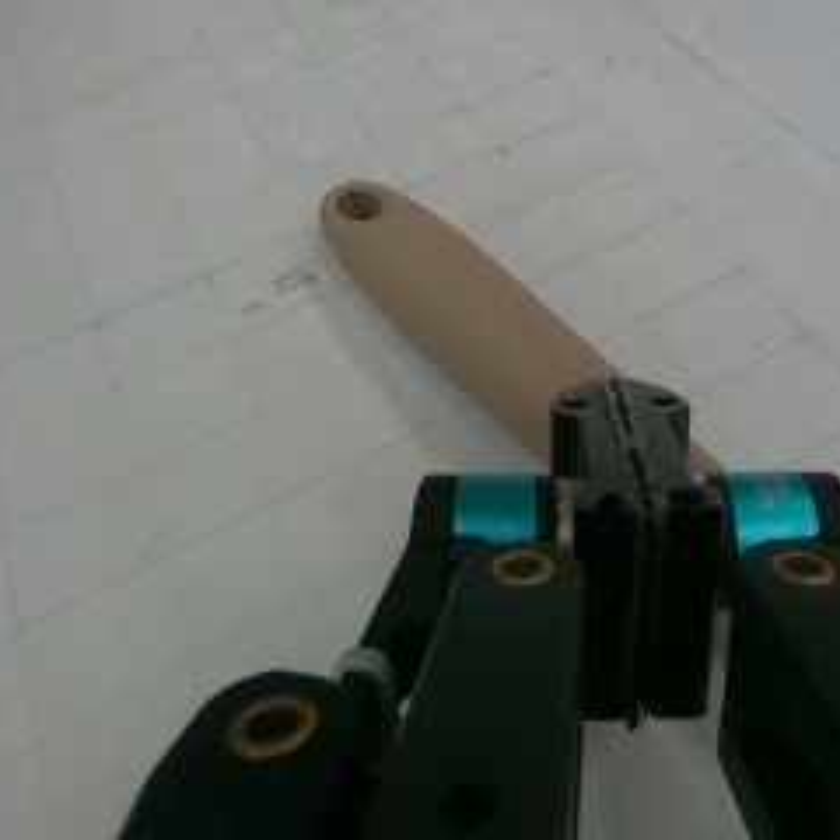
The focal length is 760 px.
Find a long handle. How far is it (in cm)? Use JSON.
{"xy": [460, 306], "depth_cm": 12.7}
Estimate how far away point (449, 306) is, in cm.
12.8
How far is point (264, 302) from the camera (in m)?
0.150
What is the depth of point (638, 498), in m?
0.075
